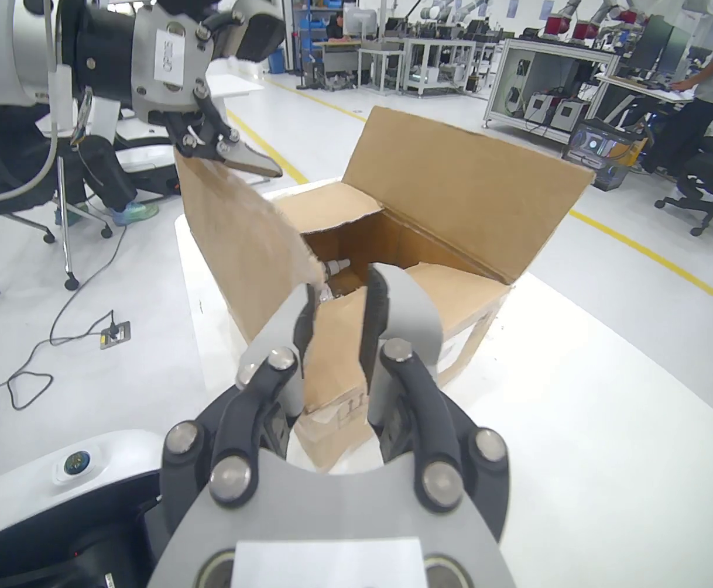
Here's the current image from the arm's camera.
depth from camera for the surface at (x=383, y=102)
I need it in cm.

380 cm

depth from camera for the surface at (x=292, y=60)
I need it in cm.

475 cm

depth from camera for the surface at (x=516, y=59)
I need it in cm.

268 cm

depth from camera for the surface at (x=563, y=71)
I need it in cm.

255 cm

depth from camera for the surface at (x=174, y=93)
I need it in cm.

18 cm

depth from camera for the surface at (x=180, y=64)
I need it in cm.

18 cm

